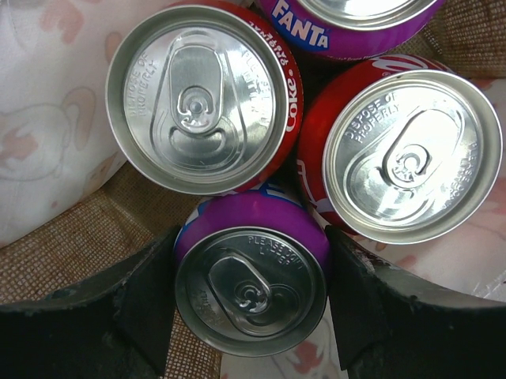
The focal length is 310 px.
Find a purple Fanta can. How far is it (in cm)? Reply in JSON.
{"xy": [251, 250], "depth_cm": 10.2}
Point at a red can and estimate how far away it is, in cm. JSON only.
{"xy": [350, 83], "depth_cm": 9.6}
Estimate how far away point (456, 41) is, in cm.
14.4
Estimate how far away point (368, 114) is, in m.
0.091
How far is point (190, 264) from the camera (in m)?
0.104
